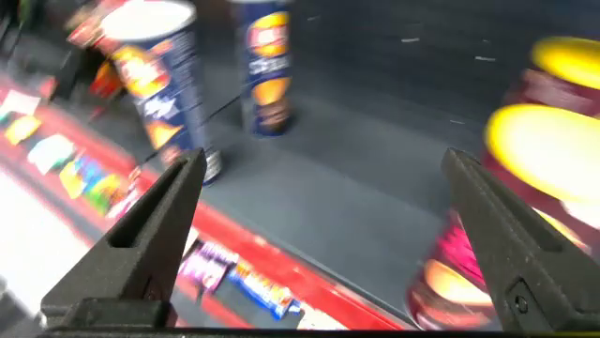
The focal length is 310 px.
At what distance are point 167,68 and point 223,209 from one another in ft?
0.582

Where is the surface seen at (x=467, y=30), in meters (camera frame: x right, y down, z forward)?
(0.207, -0.170, 0.371)

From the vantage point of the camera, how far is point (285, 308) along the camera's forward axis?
0.664 meters

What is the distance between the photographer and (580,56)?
0.223 metres

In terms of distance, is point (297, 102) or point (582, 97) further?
point (297, 102)

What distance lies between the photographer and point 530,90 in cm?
26.0

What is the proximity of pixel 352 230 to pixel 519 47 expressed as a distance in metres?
0.287

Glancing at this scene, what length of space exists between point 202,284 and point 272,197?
0.443 meters

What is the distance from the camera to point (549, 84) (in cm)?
23.8

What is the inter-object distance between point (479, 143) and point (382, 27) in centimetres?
21.6

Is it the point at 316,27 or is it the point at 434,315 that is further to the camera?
the point at 316,27

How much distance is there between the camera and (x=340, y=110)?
524 mm

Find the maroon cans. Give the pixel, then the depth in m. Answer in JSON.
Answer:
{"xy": [549, 155], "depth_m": 0.146}

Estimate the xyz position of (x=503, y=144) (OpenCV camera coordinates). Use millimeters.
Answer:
(111, -14, 165)

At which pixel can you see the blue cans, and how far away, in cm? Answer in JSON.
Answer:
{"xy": [165, 84], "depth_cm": 27.4}

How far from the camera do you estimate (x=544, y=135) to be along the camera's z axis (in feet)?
0.502

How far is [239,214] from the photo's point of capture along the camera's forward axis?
0.371 metres

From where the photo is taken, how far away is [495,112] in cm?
40.8
